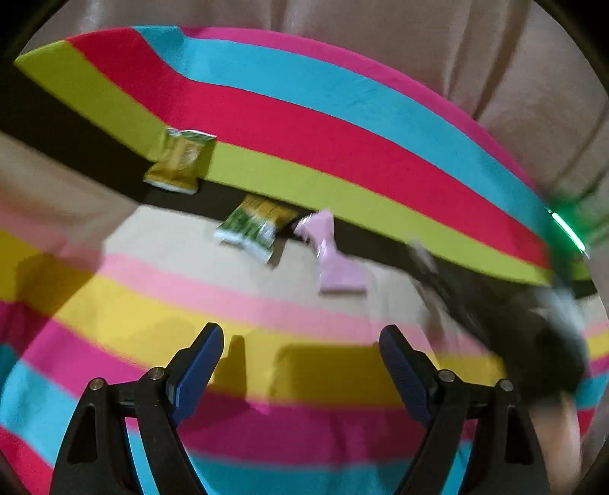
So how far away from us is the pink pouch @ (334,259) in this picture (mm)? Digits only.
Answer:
188
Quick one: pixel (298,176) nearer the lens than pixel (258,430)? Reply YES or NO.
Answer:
NO.
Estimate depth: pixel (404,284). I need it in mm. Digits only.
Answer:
202
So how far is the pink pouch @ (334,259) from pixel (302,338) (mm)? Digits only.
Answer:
71
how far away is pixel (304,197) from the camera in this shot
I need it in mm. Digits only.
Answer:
224
